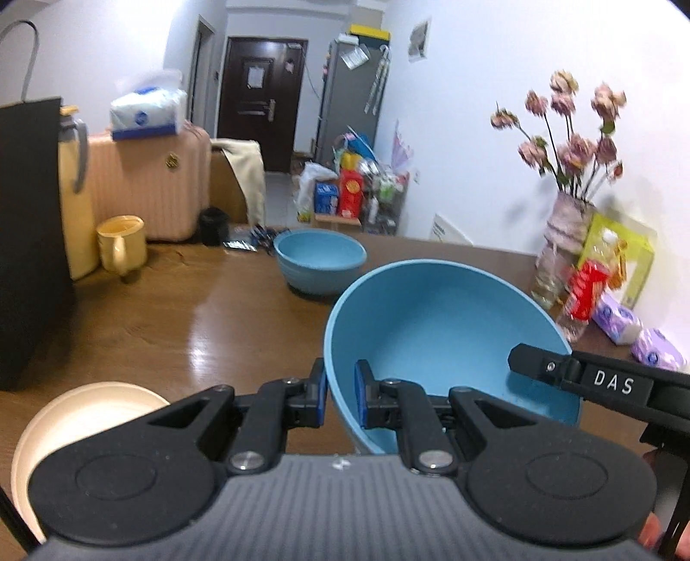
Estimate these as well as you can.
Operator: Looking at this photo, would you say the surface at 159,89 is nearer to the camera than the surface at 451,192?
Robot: yes
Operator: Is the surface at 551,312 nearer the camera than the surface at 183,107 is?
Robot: no
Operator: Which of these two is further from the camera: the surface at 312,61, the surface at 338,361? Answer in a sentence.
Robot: The surface at 312,61 is more distant.
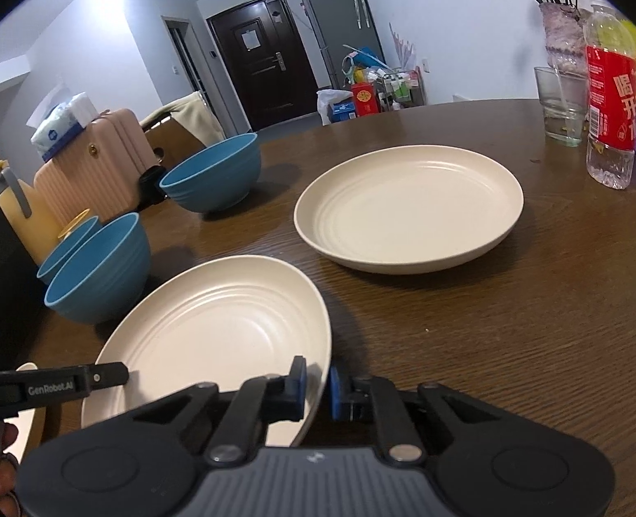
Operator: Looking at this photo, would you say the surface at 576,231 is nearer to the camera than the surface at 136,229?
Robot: yes
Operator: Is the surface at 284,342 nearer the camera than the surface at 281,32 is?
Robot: yes
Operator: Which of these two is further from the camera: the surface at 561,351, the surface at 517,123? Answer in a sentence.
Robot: The surface at 517,123 is more distant.
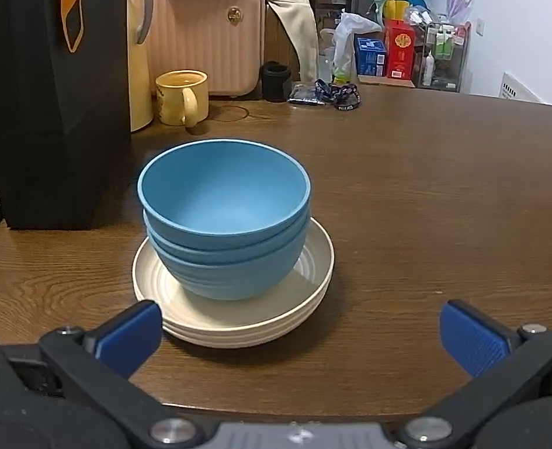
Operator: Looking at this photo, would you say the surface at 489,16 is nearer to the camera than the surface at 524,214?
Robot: no
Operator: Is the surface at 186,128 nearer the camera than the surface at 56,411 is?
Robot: no
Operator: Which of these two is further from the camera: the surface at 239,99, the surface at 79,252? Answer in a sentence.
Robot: The surface at 239,99 is more distant.
